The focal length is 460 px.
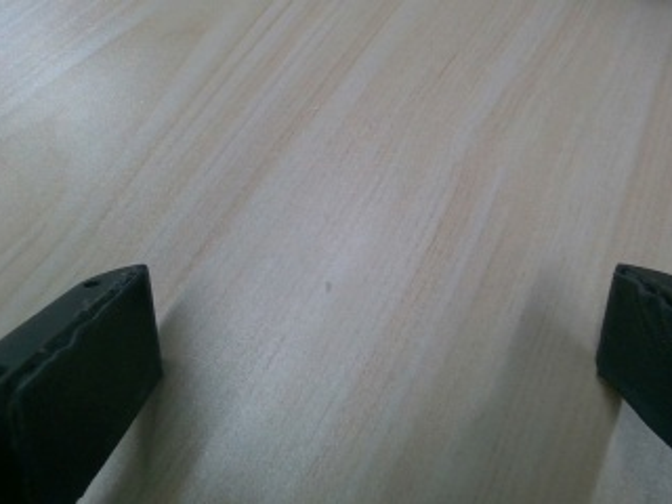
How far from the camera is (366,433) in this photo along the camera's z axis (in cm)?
9.1

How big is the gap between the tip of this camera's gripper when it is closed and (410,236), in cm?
1.5

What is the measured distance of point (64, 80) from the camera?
134 mm

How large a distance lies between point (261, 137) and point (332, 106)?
0.075 ft

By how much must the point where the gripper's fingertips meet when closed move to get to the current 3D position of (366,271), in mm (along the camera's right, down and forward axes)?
(-1, -3, -6)

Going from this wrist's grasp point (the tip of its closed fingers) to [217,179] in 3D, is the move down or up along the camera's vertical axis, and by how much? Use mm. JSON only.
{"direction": "up", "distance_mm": 26}

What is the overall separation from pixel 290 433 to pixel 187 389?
23 mm

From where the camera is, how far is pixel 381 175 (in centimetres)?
12.0

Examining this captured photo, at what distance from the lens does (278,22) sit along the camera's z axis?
14.6cm

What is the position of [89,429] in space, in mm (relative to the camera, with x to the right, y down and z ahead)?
(-36, 26, 65)

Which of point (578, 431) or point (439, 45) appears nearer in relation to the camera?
point (578, 431)

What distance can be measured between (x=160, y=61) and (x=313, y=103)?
50 mm

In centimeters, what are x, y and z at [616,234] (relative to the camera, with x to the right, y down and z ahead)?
(6.9, -0.4, 11.2)

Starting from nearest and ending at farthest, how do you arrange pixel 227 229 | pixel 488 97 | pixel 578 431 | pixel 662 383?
1. pixel 662 383
2. pixel 578 431
3. pixel 227 229
4. pixel 488 97

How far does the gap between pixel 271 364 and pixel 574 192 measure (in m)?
0.09

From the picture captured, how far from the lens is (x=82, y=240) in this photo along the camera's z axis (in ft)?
0.36

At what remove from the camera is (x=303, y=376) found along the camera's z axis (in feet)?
0.32

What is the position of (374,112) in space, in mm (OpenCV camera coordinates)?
(11, -40, 129)

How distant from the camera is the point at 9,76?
5.29 inches

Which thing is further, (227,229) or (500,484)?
(227,229)

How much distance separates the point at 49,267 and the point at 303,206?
0.204ft

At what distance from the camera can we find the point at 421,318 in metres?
0.10

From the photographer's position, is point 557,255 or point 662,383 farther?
point 557,255

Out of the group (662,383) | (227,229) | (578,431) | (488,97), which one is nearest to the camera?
(662,383)

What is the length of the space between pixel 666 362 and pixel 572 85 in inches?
3.80

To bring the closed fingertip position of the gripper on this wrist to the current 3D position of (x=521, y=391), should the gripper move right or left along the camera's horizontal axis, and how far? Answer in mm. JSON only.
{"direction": "right", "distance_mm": 30}

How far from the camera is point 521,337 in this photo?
0.329 ft
